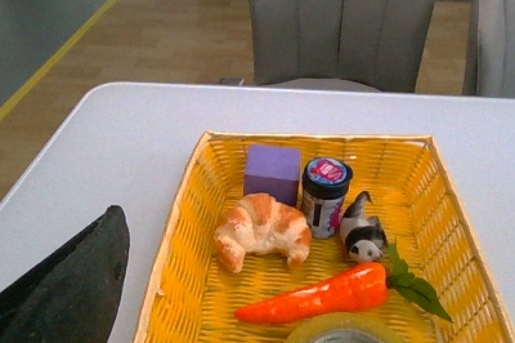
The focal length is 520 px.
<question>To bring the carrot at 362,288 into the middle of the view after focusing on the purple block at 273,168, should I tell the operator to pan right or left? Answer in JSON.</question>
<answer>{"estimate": "right"}</answer>
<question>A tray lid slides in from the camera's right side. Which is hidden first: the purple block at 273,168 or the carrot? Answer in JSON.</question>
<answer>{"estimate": "the carrot"}</answer>
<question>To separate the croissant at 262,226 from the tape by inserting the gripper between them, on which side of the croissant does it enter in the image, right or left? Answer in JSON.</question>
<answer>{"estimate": "right"}</answer>
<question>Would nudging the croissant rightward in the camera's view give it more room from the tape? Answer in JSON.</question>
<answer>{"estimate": "no"}</answer>
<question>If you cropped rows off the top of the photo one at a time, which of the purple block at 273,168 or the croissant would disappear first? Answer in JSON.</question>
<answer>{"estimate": "the purple block"}</answer>
